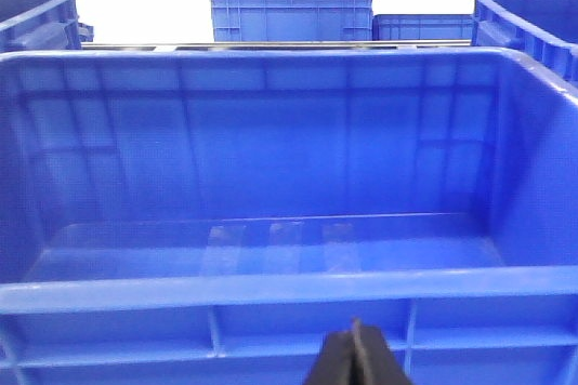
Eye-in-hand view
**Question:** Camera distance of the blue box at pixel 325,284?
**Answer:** approximately 17.6 cm

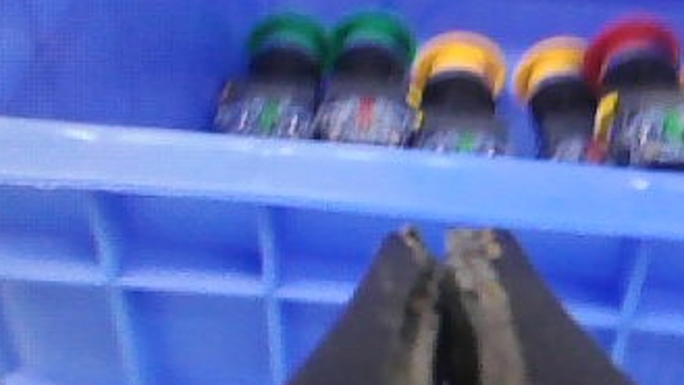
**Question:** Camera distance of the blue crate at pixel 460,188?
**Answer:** approximately 17.0 cm

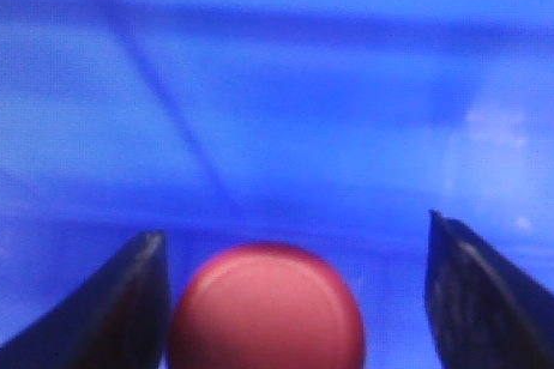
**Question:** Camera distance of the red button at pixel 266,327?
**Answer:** approximately 11.6 cm

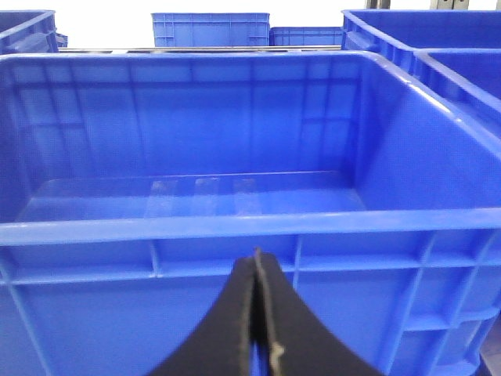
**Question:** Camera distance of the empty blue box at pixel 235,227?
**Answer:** approximately 17.2 cm

